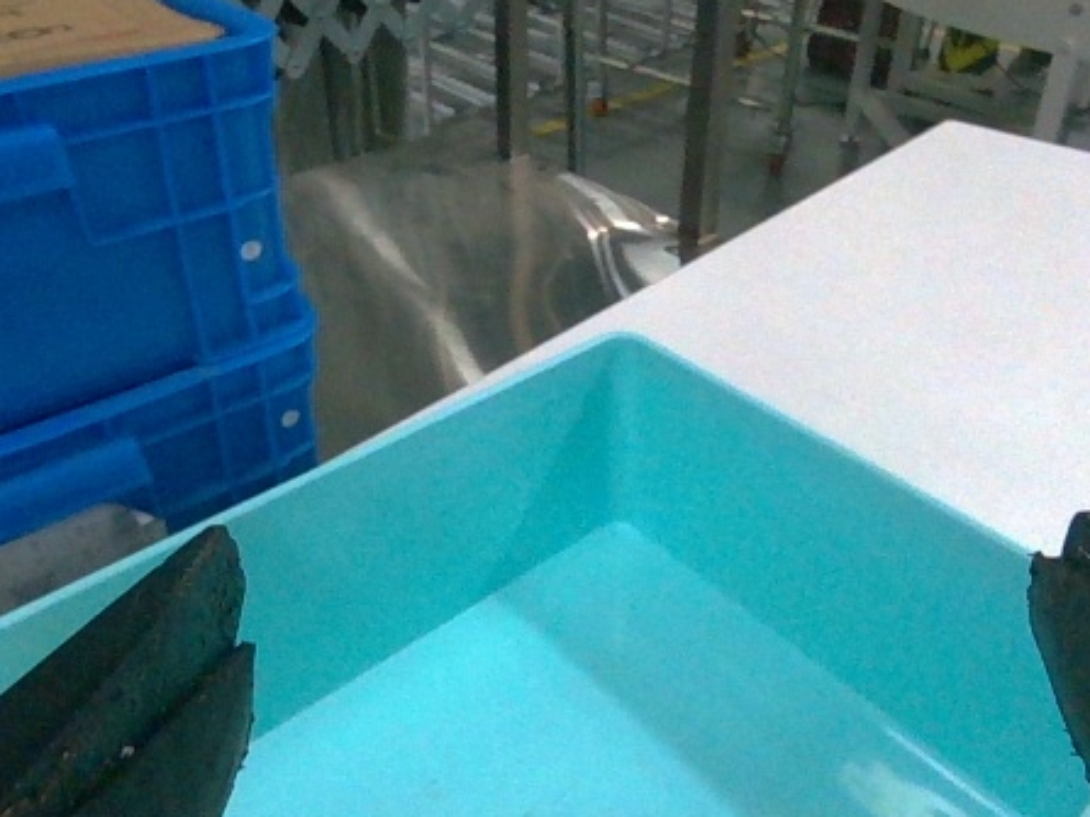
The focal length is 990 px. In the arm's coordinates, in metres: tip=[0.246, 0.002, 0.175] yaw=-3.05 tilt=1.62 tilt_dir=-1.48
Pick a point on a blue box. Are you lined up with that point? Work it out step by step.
Blue box: at (740, 515)
Spot straight below the gripper: below the image
Error right in the image ~ 0.062 m
Error up in the image ~ 0.238 m
Image right, in the arm's axes = (cos(yaw), sin(yaw)) = (cos(-3.05), sin(-3.05)) = (-0.996, -0.091)
Image up, in the arm's axes = (-sin(yaw), cos(yaw)) = (0.091, -0.996)
Move = error right * image right + error up * image up = 0.062 * (-0.996, -0.091) + 0.238 * (0.091, -0.996) = (-0.040, -0.243) m
New position = tip + move = (0.246, 0.002) + (-0.040, -0.243) = (0.206, -0.241) m
Distance to move = sqrt((-0.040)**2 + (-0.243)**2) = 0.246 m
Lined up (within 0.02 m)? 0.246 >= 0.02, so no
